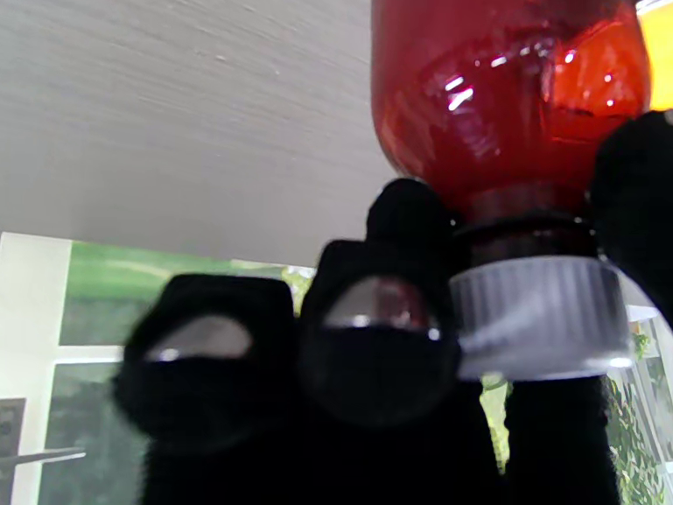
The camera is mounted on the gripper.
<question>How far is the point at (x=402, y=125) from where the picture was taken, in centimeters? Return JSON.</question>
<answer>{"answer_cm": 9.8}</answer>
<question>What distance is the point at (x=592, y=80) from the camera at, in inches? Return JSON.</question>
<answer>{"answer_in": 3.2}</answer>
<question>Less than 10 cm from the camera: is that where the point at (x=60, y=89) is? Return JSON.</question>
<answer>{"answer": false}</answer>
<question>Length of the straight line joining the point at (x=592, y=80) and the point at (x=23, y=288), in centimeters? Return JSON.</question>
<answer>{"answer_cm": 40.4}</answer>
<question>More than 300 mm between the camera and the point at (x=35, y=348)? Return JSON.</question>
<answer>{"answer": true}</answer>
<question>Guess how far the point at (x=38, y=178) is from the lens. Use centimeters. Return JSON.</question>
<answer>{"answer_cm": 30.4}</answer>
